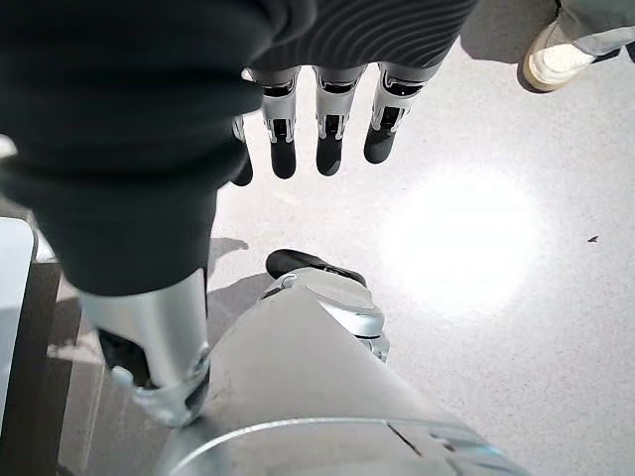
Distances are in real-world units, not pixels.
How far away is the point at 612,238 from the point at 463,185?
0.253m

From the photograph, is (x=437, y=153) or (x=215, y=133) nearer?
(x=215, y=133)

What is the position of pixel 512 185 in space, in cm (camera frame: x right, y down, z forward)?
(35.4, -10.1, 53.3)

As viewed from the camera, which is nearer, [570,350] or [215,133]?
[215,133]

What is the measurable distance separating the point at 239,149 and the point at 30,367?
0.874 metres

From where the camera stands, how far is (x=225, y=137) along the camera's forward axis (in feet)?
0.207

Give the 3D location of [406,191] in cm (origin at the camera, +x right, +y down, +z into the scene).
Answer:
(17.7, -9.6, 57.1)

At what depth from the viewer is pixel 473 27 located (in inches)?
22.61

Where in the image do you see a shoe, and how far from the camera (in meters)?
[555, 49], 0.496 meters

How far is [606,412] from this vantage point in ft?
1.600

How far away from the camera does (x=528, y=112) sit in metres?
0.539

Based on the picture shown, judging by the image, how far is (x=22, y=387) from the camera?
2.079ft

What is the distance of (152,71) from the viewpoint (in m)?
0.047

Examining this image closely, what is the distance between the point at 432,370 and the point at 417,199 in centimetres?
30.9

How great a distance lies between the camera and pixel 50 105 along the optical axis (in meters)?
0.045

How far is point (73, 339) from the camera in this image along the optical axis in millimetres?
712

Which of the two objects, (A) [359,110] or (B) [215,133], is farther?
(A) [359,110]
